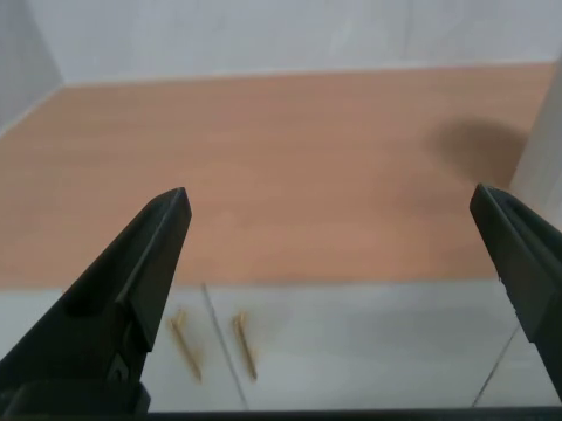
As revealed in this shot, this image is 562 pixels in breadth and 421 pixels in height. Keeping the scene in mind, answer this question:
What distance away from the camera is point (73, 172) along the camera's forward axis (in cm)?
62.3

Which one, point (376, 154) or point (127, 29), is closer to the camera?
point (376, 154)

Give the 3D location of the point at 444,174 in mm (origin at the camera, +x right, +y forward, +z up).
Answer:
(240, 544, 52)

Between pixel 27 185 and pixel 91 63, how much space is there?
44.1 centimetres

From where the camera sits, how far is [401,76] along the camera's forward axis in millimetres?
855

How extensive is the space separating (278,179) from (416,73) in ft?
1.70

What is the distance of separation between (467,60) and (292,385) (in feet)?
2.65

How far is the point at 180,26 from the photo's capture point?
0.85 meters

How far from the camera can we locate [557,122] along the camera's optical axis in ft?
1.22

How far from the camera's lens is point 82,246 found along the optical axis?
48.6 centimetres

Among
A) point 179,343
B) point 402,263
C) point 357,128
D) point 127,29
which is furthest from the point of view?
point 127,29

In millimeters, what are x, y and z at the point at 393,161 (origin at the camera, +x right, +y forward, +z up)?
(175, 578, 75)

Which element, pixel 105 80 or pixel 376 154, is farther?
pixel 105 80

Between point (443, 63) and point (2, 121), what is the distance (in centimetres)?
94.6

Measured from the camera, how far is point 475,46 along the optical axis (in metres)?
0.85

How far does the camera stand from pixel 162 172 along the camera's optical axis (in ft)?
1.98

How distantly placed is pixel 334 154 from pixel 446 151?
180 millimetres

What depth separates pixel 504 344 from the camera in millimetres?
531

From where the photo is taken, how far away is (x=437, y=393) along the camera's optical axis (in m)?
0.66

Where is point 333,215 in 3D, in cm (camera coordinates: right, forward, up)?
(6.8, 49.0, -0.7)

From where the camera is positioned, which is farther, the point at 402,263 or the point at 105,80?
the point at 105,80

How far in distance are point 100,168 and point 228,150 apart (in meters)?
0.20

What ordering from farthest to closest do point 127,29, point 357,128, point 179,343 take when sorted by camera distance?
point 127,29 → point 357,128 → point 179,343
